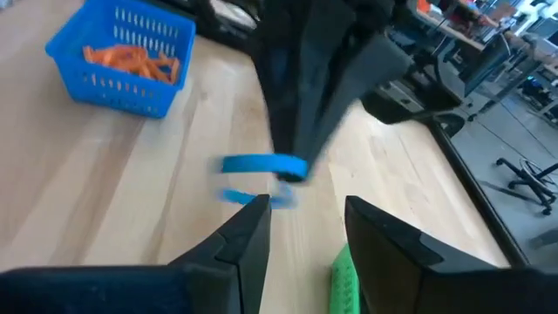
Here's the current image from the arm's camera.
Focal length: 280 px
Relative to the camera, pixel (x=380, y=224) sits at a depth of 8 cm.
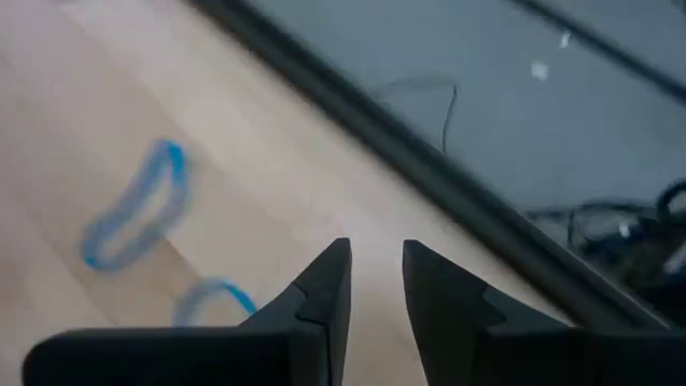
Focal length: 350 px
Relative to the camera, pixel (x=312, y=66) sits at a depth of 20 cm.
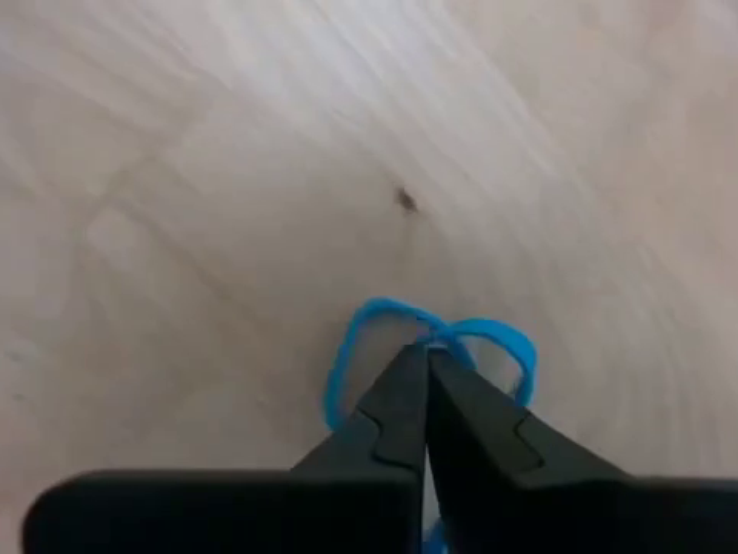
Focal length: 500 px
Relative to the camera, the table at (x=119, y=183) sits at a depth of 11 cm.
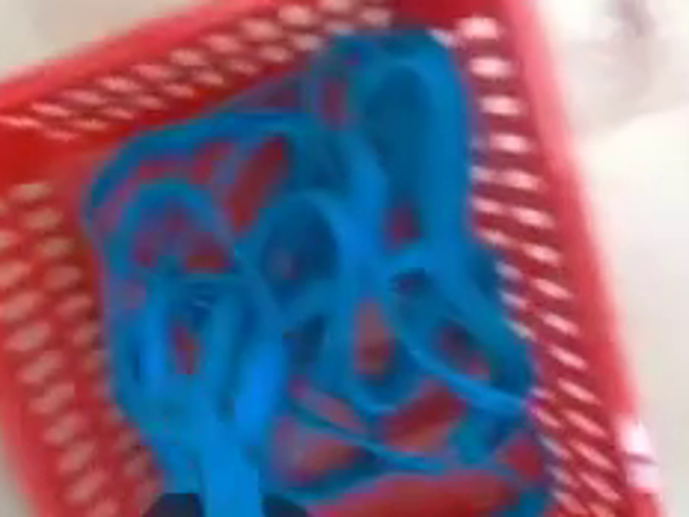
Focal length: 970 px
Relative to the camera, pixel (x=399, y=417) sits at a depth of 22 cm.
